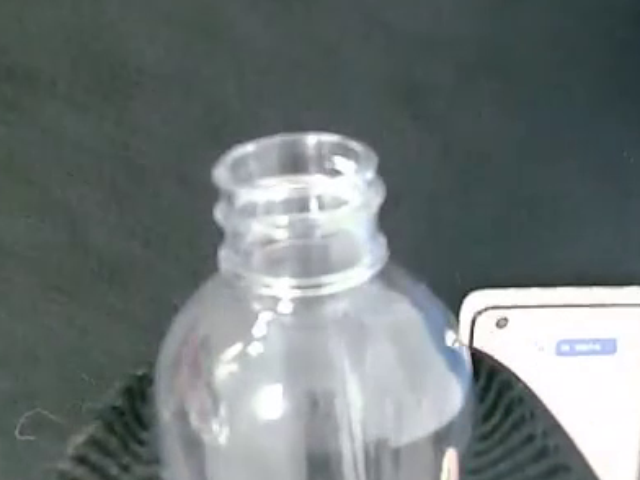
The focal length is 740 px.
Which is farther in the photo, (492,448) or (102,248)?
(102,248)

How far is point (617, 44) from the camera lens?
23.5cm

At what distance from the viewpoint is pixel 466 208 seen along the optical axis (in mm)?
239

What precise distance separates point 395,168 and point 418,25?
44mm

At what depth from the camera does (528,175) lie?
0.786 ft

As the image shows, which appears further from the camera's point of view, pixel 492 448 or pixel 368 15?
pixel 368 15

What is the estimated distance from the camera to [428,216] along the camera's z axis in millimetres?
239

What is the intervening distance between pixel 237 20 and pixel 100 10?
39 mm

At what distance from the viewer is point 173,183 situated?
229mm

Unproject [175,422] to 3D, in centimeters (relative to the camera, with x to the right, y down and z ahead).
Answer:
(-2.1, 2.6, 10.7)

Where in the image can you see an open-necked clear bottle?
(307, 350)

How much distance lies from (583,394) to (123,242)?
0.16 m

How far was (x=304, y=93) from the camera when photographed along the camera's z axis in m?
0.23

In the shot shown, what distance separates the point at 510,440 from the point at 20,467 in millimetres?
187

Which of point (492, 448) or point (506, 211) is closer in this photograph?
point (492, 448)

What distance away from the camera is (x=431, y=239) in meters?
0.24

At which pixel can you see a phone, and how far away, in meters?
[567, 368], 0.245 meters

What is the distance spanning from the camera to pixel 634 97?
0.24 metres

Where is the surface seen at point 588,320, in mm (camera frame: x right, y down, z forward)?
(89, 27, 244)
